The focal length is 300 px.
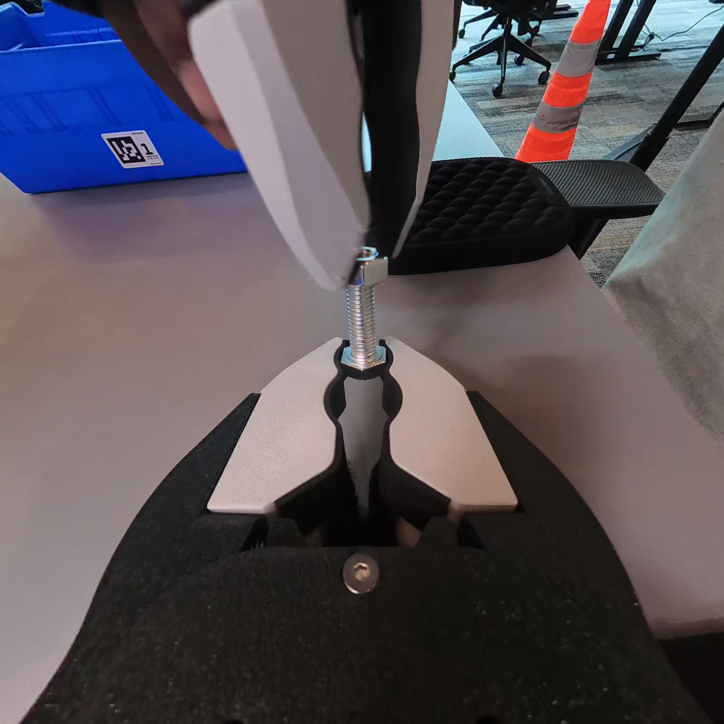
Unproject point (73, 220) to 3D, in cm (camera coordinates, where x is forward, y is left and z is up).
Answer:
(28.8, 27.3, 13.5)

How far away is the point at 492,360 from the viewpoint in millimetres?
187

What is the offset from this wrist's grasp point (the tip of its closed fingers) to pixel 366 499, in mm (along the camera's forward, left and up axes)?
(4, -2, -76)

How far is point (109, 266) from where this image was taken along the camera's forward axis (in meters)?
0.25

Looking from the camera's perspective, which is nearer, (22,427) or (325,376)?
(325,376)

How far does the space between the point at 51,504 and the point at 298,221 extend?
7.72 inches

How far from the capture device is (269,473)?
0.07 m

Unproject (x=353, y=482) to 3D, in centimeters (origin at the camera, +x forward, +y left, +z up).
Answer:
(15.3, 0.4, -6.0)

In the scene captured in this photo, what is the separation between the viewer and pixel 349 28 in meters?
0.06

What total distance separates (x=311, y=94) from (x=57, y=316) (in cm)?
27.4

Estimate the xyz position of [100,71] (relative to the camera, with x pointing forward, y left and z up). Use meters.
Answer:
(0.237, 0.204, 0.227)

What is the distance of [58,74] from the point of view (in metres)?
0.24

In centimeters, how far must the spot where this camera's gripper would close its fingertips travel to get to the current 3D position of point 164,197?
29.6

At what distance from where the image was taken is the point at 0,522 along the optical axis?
5.91 inches

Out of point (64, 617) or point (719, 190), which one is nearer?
point (64, 617)

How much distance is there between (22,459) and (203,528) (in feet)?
0.62

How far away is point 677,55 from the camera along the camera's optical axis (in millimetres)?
2299

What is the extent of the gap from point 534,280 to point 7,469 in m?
0.34

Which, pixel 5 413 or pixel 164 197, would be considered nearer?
pixel 5 413

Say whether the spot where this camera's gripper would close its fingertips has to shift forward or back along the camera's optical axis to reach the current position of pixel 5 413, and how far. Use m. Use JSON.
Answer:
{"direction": "forward", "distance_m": 0.038}

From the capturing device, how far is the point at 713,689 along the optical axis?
0.327 ft

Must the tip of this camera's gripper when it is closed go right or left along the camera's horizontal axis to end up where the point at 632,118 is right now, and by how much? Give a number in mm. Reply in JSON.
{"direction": "right", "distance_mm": 1625}

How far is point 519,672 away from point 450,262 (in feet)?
0.72

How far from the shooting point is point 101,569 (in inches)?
5.43

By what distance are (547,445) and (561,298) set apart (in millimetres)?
110

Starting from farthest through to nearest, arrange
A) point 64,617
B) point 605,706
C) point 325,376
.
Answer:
1. point 64,617
2. point 325,376
3. point 605,706

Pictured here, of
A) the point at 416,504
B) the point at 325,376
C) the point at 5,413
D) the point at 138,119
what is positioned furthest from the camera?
the point at 138,119
